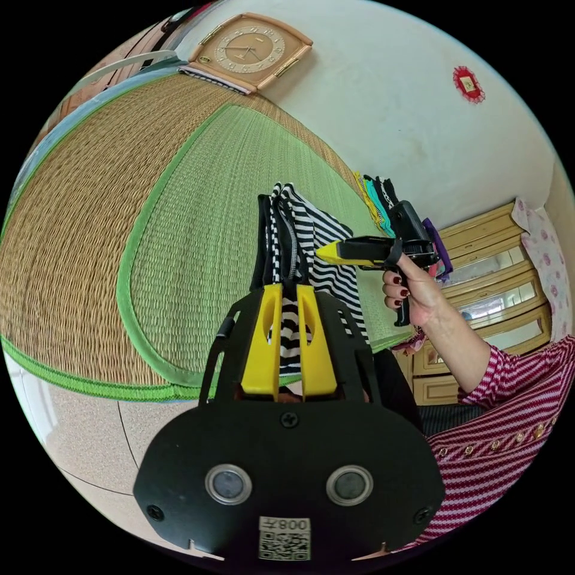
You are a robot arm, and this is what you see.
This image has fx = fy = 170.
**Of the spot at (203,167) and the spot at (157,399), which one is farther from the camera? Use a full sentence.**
As for the spot at (157,399) and the spot at (203,167), the farther away is the spot at (203,167).

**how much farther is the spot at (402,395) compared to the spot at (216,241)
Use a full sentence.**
The depth gap between the spot at (216,241) and the farther spot at (402,395) is 17.2cm.

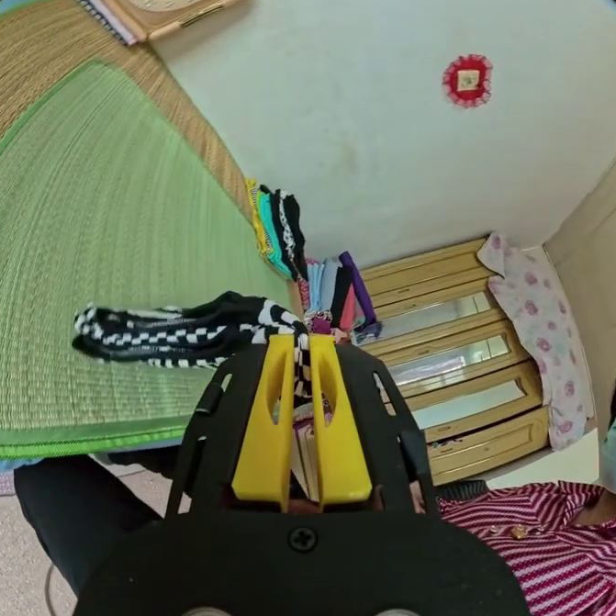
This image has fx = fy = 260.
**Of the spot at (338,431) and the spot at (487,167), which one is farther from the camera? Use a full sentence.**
As for the spot at (487,167) and the spot at (338,431), the farther away is the spot at (487,167).

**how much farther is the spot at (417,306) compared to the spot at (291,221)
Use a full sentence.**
The depth gap between the spot at (291,221) and the farther spot at (417,306) is 98.4cm.

